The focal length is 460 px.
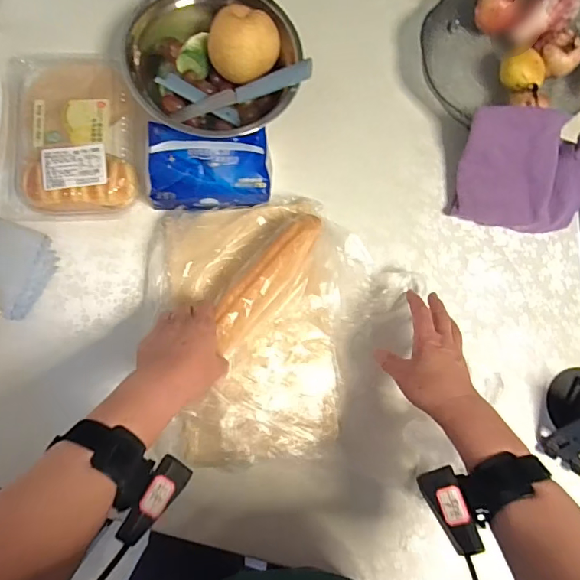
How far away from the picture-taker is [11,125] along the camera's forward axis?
1.823 ft

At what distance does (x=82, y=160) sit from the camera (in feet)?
1.72

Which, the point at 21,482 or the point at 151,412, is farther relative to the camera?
the point at 151,412

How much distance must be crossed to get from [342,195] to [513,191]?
0.740 ft

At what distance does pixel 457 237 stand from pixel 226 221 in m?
0.31

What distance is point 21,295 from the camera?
53.2 centimetres

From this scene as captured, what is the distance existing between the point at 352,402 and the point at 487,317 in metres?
0.22

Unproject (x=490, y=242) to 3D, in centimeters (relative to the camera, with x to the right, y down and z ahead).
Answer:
(27.6, -6.6, 63.0)

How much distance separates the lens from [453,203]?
0.62 metres

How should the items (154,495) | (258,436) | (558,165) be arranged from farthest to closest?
1. (558,165)
2. (258,436)
3. (154,495)

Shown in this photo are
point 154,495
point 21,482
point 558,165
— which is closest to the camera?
point 21,482

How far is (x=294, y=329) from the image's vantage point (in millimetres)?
551

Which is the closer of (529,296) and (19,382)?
(19,382)

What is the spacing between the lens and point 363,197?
0.63 meters

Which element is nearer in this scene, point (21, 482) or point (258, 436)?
point (21, 482)

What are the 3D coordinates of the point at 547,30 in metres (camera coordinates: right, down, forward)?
(0.359, -0.362, 0.638)

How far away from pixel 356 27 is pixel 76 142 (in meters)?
0.42

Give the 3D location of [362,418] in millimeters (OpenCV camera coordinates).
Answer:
(90, 160, 572)

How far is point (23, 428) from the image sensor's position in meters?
0.52

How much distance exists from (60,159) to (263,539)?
1.639ft

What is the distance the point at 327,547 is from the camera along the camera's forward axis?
545 mm

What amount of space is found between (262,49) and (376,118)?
189 mm

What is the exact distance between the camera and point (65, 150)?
0.52 m
